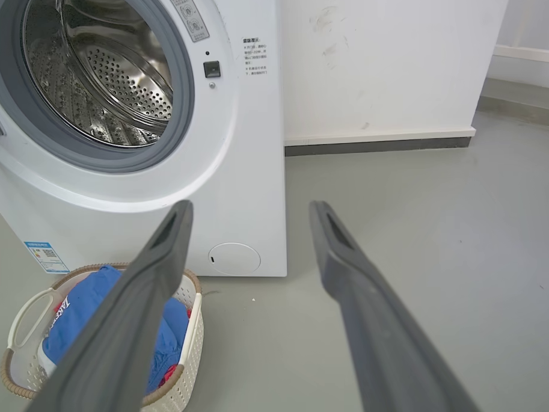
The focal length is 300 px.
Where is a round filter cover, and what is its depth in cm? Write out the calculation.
Position in the image: (234, 258)
Endpoints: (209, 259), (260, 259)
Size in the image = 260 - 209 = 51 px
Real size ~ 11.2 cm
Distance = focal length * real size / size in the image = 300 * 11.2 / 51 = 65.9 cm
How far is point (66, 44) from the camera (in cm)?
78.1
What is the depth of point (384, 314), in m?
0.068
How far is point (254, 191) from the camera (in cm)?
53.0
